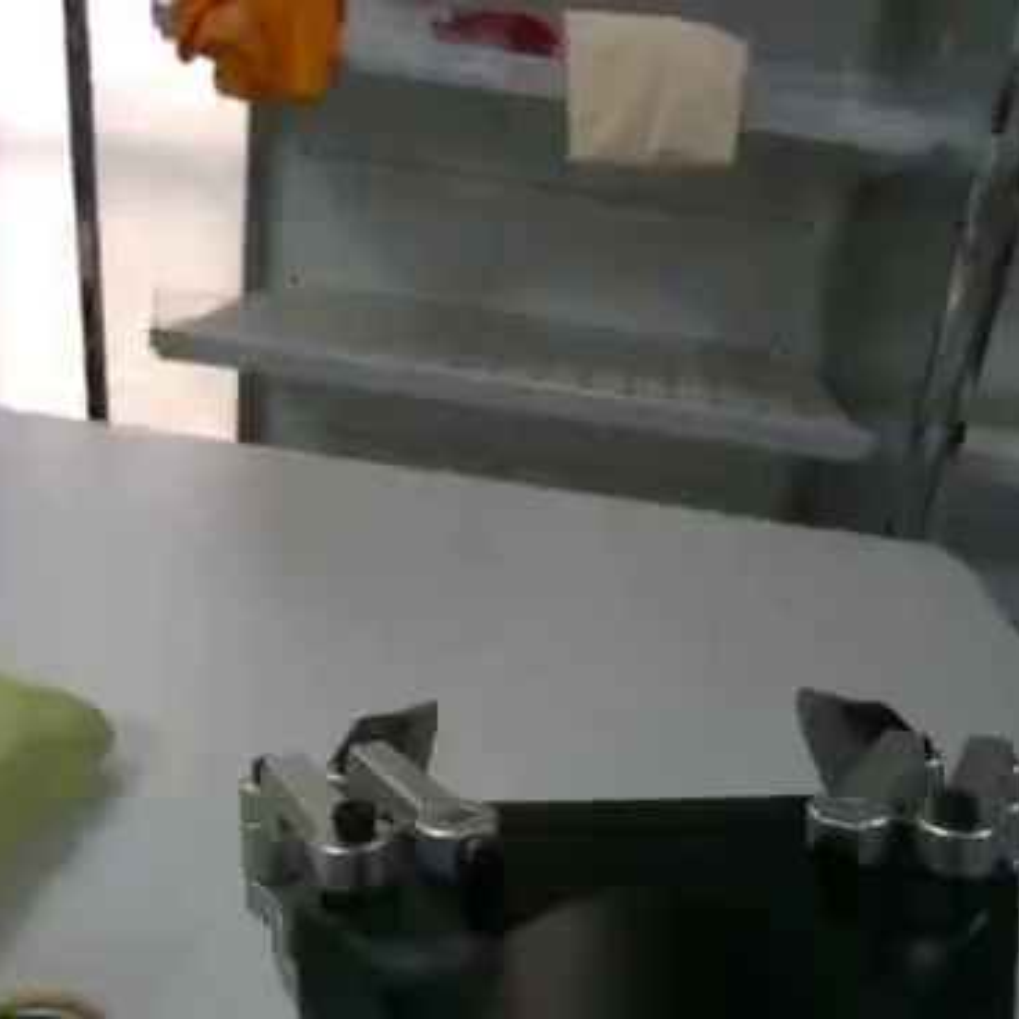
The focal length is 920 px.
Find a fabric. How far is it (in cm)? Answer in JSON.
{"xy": [657, 67], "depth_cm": 100.2}
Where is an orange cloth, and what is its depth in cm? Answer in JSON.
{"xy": [289, 42], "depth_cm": 99.5}
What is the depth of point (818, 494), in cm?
143.7
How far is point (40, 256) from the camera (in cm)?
170.8
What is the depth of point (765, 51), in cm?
134.7
